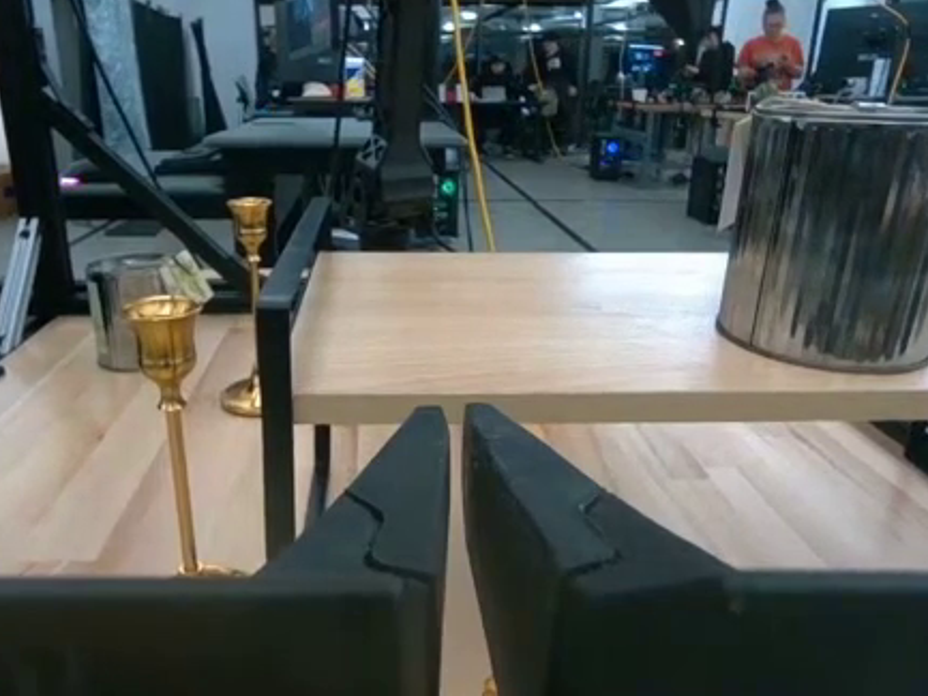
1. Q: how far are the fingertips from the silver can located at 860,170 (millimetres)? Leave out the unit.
204
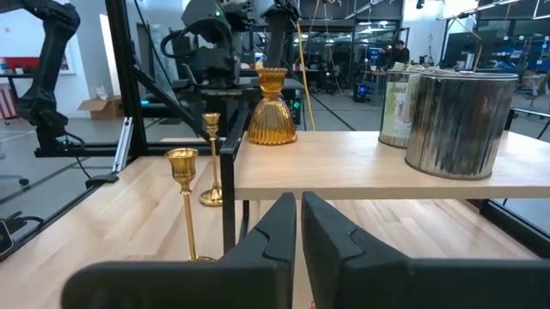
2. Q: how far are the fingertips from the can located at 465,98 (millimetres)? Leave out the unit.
209
